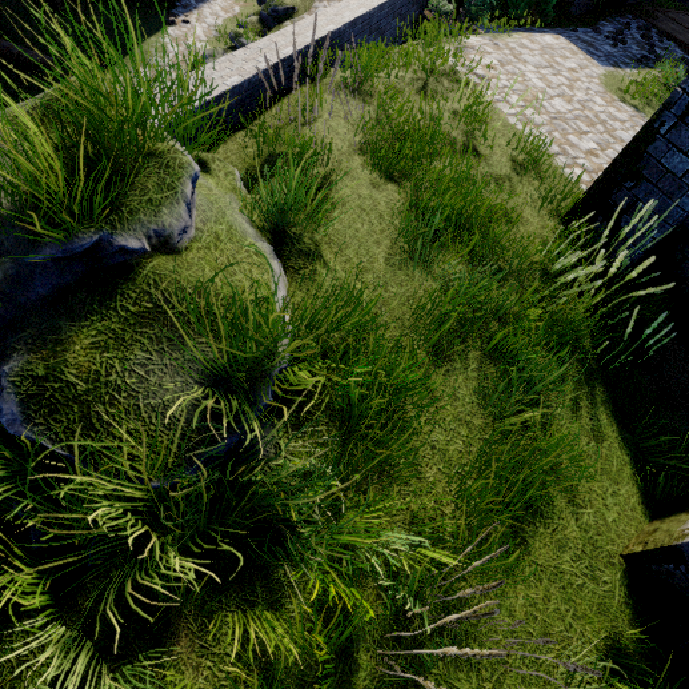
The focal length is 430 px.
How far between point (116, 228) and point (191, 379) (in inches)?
39.9

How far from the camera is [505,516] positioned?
9.29 ft

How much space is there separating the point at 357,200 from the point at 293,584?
12.5 feet

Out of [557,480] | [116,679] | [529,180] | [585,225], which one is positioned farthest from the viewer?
[529,180]

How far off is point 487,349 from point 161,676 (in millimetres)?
3296

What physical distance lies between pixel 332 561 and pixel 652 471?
2.93 meters

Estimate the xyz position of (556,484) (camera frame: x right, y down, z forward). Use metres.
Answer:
(1.67, 1.11, 3.40)

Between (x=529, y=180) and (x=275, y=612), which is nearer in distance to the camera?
(x=275, y=612)

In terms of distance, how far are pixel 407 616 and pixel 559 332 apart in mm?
2991

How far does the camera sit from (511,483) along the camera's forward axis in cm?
312

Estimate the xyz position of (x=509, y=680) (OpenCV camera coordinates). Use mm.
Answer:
(976, 1991, 2524)

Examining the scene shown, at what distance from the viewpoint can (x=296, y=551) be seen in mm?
2431

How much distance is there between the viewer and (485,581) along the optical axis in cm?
282

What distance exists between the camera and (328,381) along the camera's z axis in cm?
332

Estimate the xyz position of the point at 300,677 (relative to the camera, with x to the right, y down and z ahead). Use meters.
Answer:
(-0.23, 1.77, 2.23)

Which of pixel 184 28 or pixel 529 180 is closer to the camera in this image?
pixel 529 180

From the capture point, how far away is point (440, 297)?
4.24m

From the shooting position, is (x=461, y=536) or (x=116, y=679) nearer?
(x=116, y=679)

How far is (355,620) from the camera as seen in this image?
2121 millimetres

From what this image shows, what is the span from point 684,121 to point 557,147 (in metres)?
2.94

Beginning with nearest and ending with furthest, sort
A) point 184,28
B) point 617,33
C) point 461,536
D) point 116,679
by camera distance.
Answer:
point 116,679
point 461,536
point 617,33
point 184,28

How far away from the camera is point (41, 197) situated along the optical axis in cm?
225

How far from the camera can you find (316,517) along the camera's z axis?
2575mm
